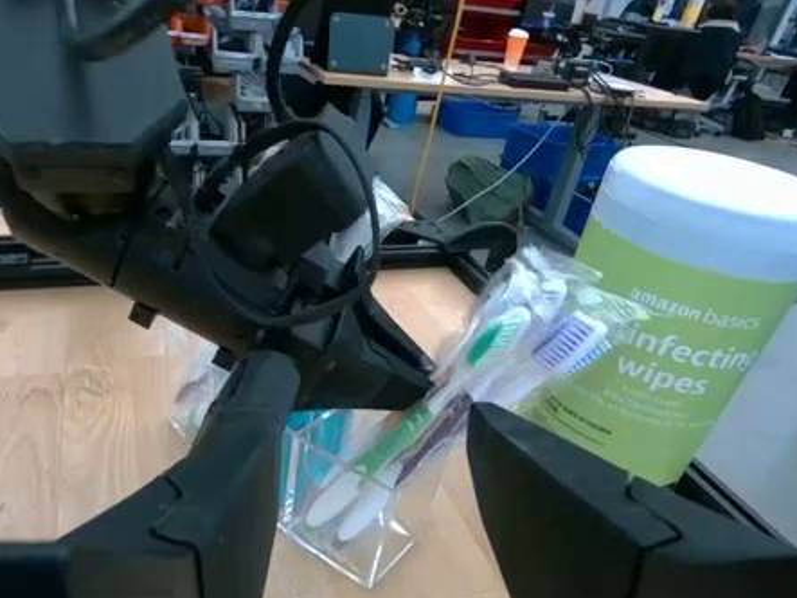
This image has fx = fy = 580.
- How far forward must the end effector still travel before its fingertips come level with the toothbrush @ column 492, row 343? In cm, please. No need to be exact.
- about 13 cm
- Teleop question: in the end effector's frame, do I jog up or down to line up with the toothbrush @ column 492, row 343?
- down
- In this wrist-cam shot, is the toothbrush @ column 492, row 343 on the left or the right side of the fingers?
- right
